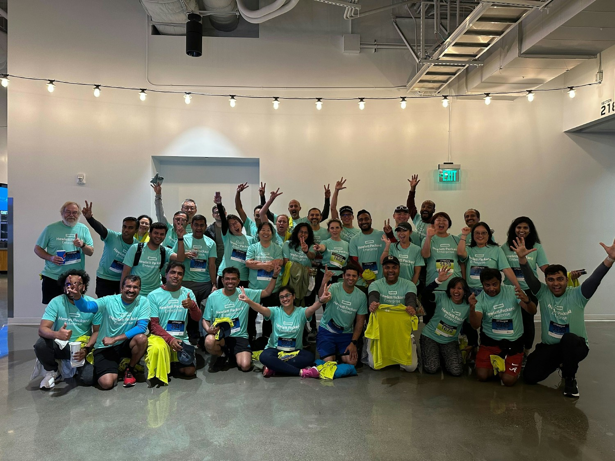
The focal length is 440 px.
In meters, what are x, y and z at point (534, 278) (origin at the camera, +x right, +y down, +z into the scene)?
(2.05, 0.43, 3.94)

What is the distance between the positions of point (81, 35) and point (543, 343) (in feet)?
23.8

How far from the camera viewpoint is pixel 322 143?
22.5 feet

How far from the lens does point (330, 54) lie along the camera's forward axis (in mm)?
6883

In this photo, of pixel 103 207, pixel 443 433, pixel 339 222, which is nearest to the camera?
pixel 443 433

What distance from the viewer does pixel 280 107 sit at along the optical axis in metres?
6.83

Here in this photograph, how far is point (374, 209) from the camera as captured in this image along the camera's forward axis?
686 centimetres

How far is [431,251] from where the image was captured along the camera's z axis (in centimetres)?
479

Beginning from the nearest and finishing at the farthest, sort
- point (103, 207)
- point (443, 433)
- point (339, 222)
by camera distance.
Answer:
point (443, 433) → point (339, 222) → point (103, 207)

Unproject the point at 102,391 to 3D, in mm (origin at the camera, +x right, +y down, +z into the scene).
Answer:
(-1750, 1371, 3721)

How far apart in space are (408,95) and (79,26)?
5111 millimetres

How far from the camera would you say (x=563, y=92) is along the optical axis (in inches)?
270

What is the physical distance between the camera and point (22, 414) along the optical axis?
3.26m

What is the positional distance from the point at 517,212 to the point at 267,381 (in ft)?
16.4

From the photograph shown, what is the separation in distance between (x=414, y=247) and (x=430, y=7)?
4018 millimetres

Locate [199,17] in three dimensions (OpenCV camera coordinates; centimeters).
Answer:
(-150, -297, 607)

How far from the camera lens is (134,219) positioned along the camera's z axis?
4883 mm

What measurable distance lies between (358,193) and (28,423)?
5.07 meters

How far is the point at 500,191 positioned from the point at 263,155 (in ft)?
12.4

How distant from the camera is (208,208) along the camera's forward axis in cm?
707

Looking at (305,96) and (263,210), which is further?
(305,96)

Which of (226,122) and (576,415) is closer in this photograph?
(576,415)

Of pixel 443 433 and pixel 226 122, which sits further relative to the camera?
pixel 226 122
